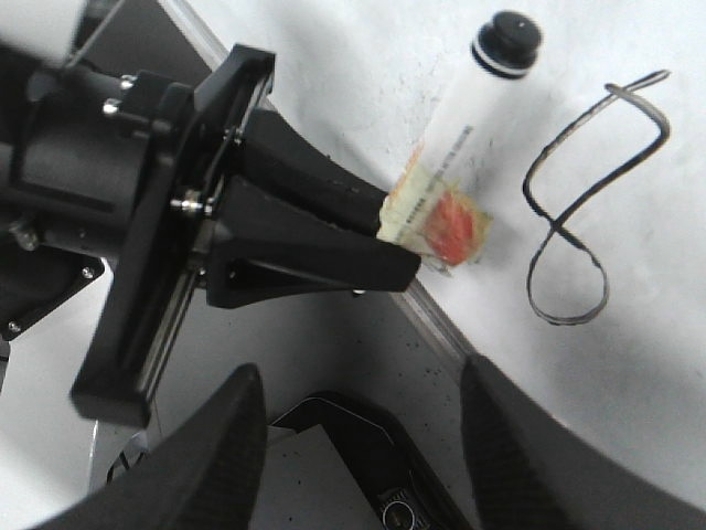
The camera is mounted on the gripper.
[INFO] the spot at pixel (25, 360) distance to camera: 413 millimeters
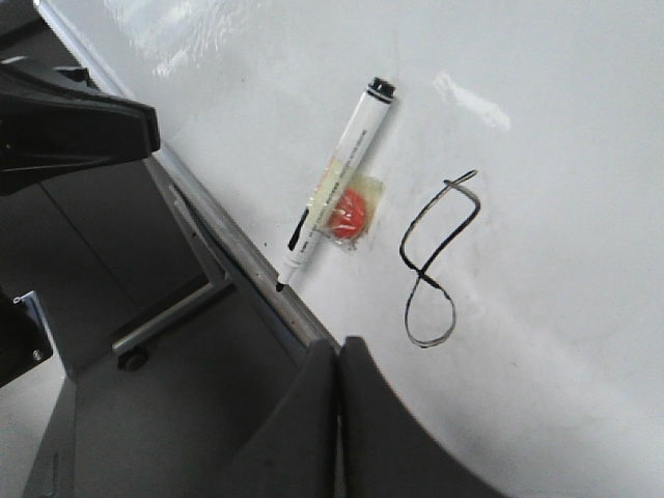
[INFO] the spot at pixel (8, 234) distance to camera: 955 millimeters
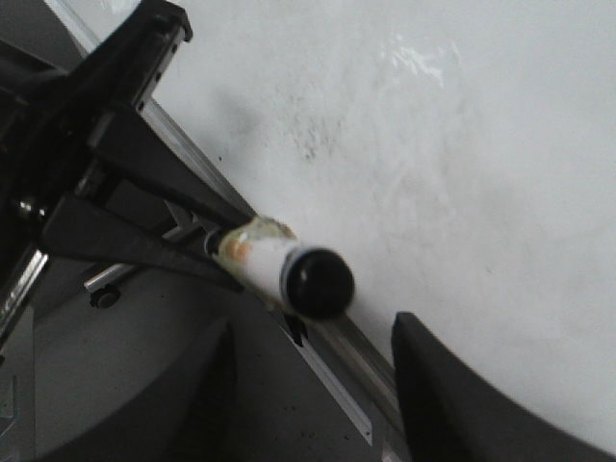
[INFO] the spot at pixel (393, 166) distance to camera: 222 millimeters
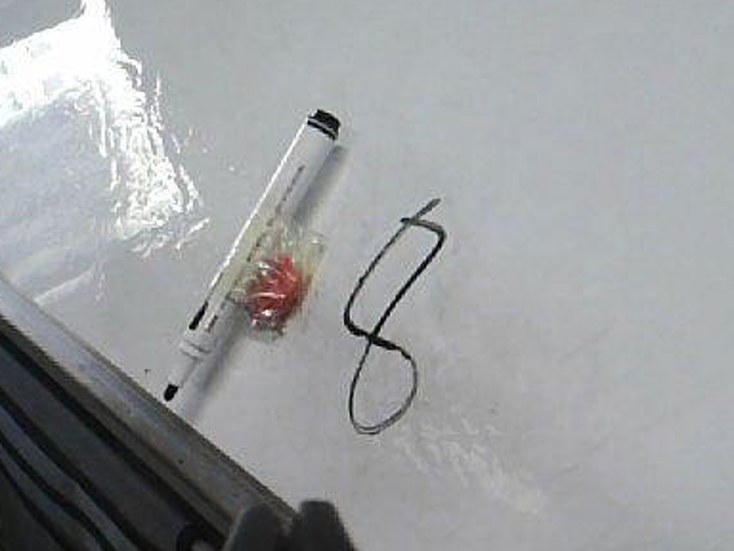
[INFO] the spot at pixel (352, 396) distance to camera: 354 millimeters
